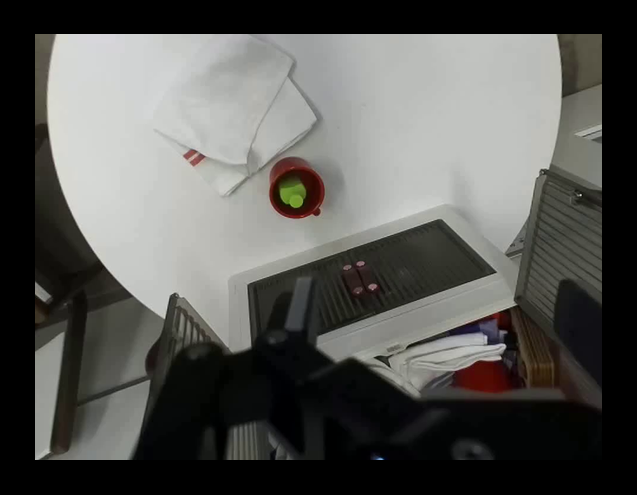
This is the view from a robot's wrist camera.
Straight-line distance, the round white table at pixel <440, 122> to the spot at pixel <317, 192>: 259 millimetres.
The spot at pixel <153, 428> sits 87 millimetres from the camera.
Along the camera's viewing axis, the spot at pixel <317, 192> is 751 millimetres out.
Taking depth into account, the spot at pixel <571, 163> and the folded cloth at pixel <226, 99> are 923 millimetres apart.
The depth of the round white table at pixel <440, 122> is 771 millimetres.
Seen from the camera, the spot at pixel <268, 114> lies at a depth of 719 millimetres.
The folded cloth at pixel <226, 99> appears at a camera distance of 702 millimetres.
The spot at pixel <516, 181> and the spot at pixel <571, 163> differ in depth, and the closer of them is the spot at pixel <516, 181>.
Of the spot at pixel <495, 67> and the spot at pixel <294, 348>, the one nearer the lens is the spot at pixel <294, 348>.
